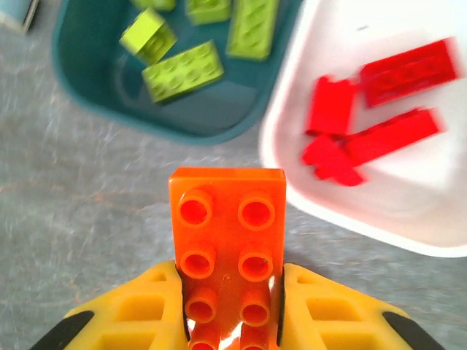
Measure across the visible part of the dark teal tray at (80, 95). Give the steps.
Actual size ~ 15.7 cm
Edges: (55, 72), (278, 72)
Size in pixels = 278 - 55 = 223 px
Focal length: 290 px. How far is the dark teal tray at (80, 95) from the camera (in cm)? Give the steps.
Distance from the camera = focal length * actual size / size in pixels = 290 * 15.7 / 223 = 20.4 cm
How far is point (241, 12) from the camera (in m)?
0.238
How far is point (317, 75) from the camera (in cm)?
24.1
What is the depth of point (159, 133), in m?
0.192
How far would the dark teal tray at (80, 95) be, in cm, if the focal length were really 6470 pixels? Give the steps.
Distance from the camera = focal length * actual size / size in pixels = 6470 * 15.7 / 223 = 455.5 cm
